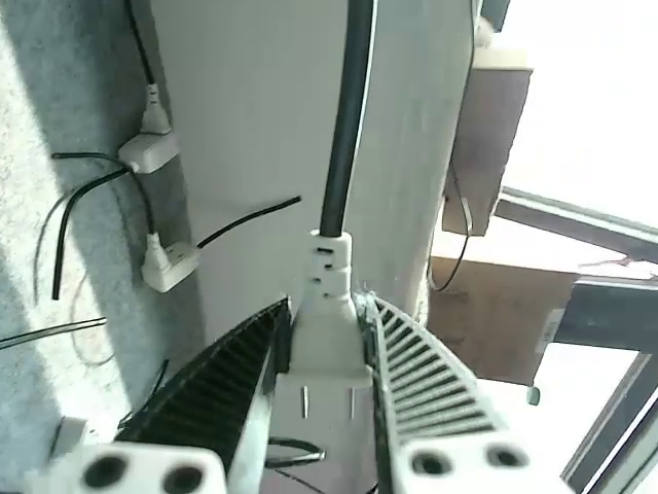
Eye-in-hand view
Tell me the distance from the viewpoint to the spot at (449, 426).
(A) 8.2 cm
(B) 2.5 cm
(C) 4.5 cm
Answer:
(A)
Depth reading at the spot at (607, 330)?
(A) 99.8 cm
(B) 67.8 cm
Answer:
(B)
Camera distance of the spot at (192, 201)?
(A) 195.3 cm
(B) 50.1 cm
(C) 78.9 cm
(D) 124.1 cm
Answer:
(B)
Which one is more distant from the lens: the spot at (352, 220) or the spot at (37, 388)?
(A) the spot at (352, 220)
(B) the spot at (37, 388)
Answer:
(A)
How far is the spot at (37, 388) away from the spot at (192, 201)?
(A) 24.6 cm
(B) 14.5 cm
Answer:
(A)
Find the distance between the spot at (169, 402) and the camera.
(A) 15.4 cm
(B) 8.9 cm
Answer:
(B)
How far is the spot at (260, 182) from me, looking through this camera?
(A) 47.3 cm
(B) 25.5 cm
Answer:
(A)
